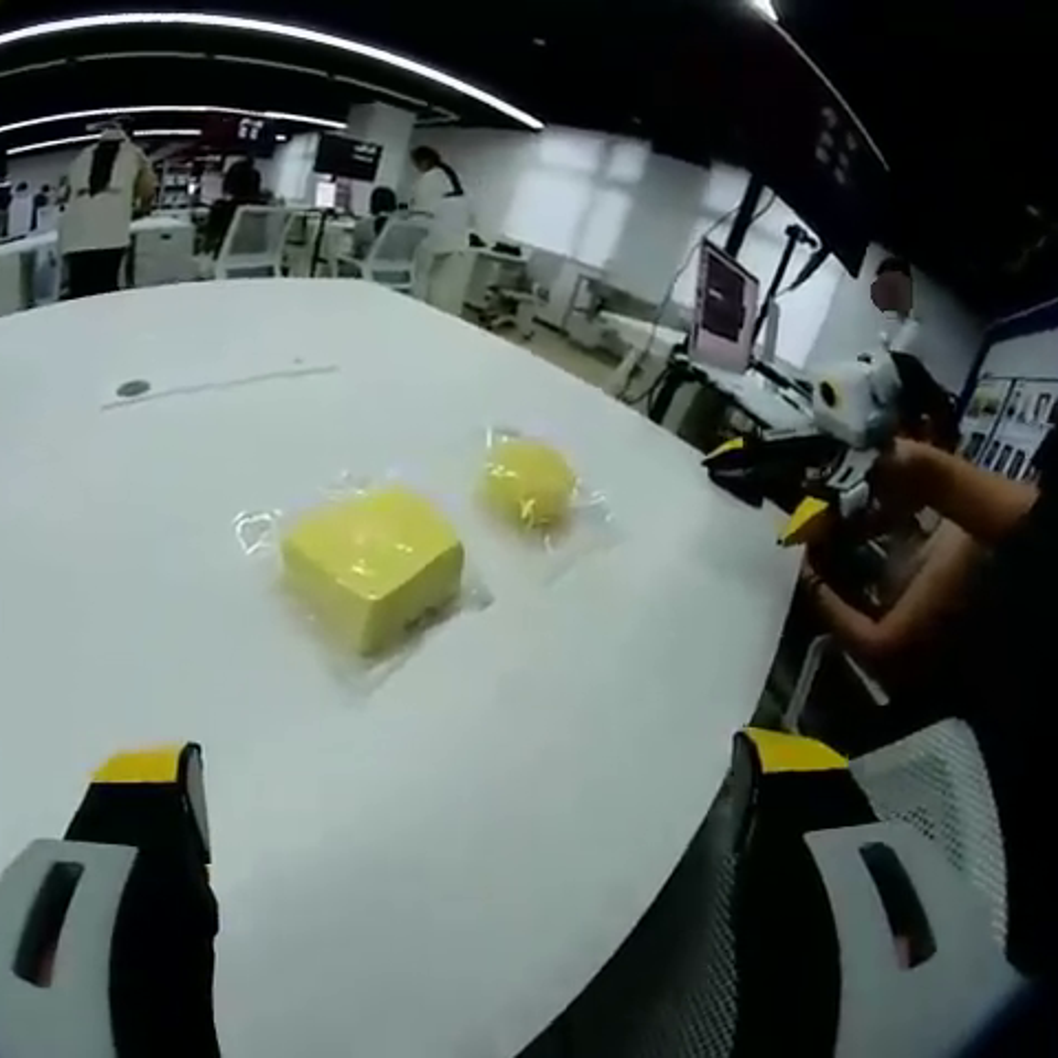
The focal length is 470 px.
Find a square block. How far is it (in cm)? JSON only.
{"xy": [371, 565], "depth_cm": 24.2}
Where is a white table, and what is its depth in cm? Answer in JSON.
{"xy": [87, 574], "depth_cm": 21.6}
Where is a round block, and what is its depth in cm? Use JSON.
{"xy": [527, 479], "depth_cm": 36.5}
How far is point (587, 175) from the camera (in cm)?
391.3
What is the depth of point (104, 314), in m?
0.56
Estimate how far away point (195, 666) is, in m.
0.20
